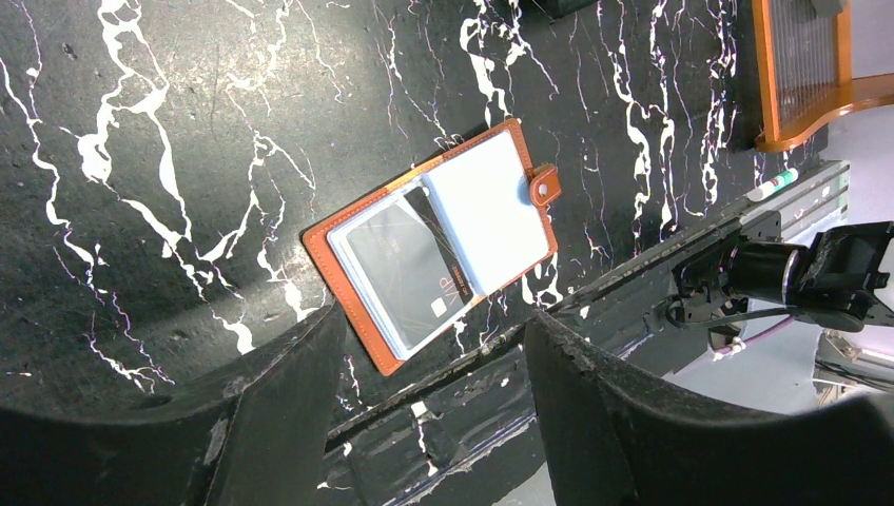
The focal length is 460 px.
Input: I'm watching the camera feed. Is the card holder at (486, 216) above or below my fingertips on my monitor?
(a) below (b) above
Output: (b)
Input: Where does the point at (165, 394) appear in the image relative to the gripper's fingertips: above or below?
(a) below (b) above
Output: (a)
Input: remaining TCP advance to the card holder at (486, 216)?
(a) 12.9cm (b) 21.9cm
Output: (a)
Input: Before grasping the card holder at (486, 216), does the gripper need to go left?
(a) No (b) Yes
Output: (a)
